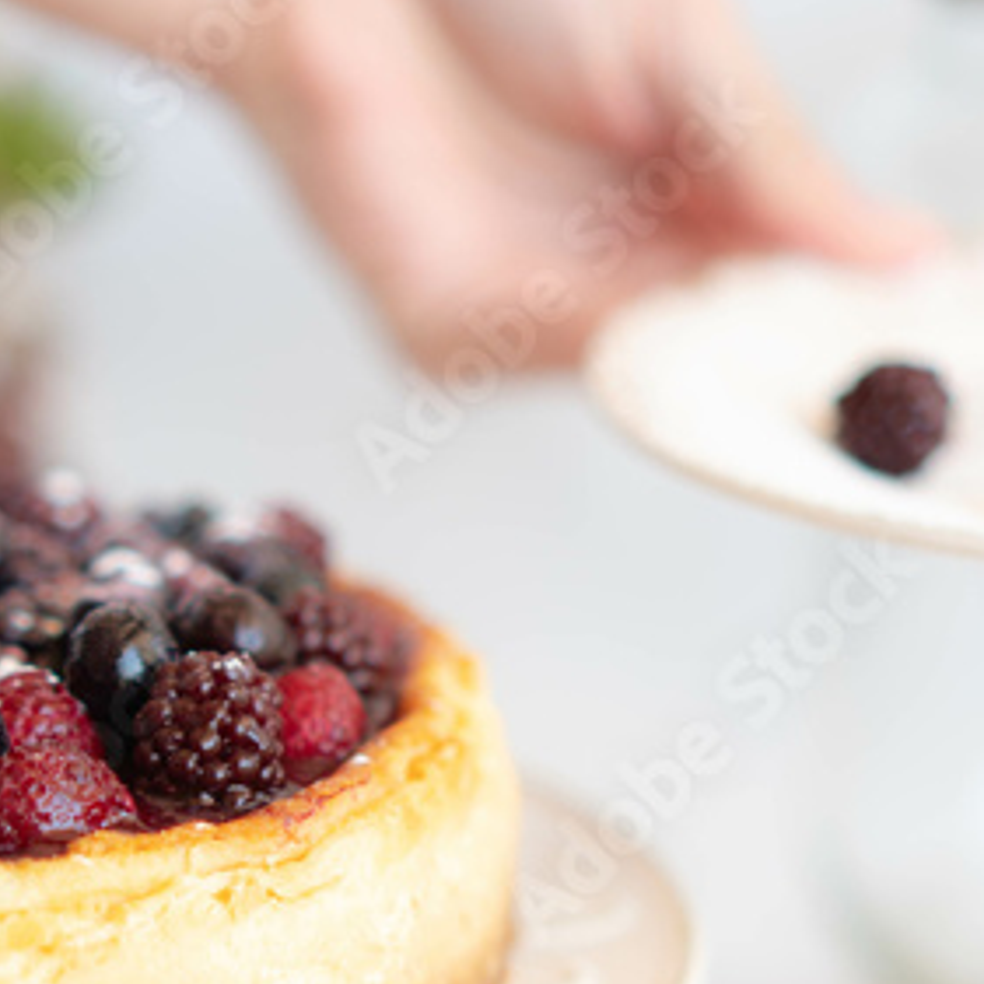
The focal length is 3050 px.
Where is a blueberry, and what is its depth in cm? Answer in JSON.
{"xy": [117, 660], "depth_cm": 38.3}
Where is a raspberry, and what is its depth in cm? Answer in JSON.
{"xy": [47, 800], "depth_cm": 36.2}
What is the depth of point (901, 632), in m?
0.59
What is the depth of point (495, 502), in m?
0.79
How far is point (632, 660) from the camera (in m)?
0.76
